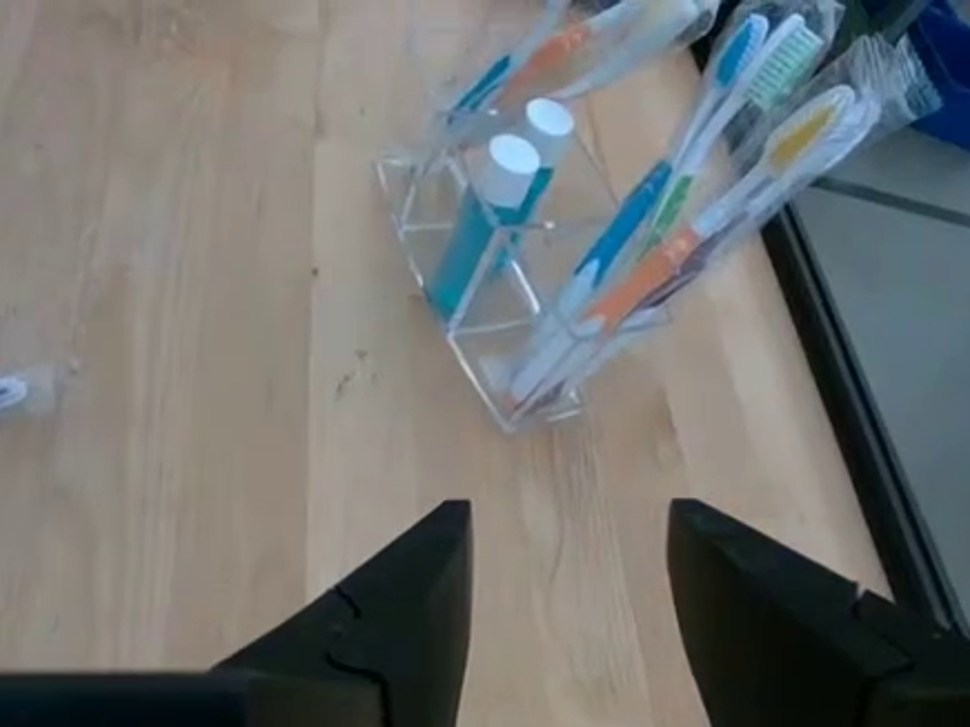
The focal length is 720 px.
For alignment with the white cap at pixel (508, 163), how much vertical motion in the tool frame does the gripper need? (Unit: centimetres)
4.6 centimetres up.
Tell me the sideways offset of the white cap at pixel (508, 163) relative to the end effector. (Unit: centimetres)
0.7 centimetres left.
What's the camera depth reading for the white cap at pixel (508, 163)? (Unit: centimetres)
Approximately 29.0 centimetres.
